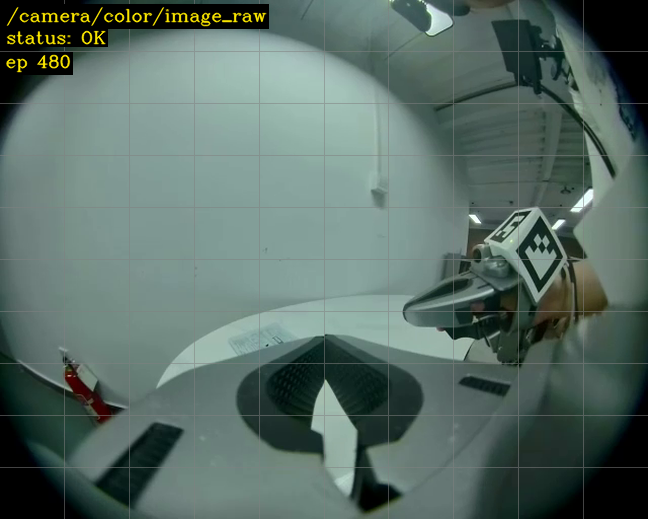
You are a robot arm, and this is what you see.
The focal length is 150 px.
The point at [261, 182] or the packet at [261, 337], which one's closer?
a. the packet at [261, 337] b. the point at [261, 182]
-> a
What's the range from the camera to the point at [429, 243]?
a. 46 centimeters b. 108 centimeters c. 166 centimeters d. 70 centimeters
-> b
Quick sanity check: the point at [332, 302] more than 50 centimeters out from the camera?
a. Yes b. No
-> a
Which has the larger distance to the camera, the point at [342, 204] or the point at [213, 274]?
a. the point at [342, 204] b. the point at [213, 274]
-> a
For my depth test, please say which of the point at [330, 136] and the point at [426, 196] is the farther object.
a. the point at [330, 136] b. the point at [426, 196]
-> b
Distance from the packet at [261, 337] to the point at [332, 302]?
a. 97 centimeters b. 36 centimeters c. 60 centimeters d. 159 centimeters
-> b
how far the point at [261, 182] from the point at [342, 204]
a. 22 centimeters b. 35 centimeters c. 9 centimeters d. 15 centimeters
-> b
